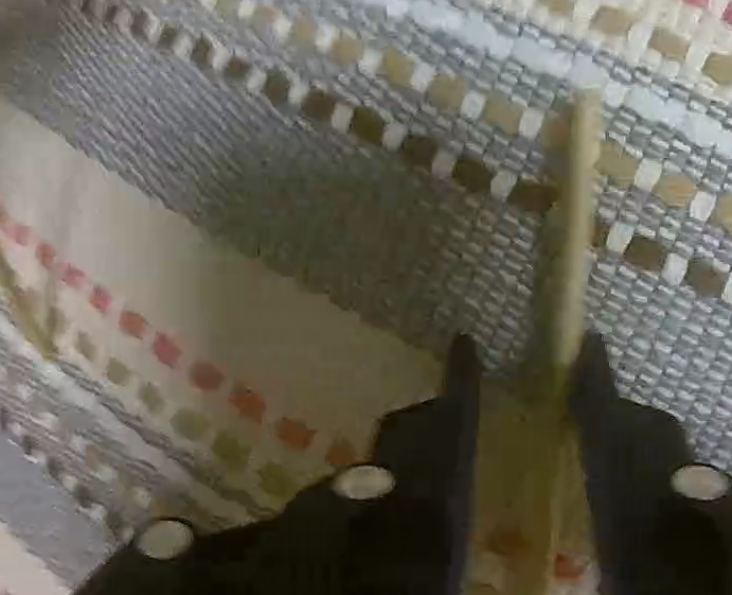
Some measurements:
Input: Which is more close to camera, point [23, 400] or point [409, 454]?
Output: point [409, 454]
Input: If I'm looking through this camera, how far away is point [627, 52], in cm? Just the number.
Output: 12.3
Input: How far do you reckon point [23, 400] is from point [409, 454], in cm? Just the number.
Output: 14.8
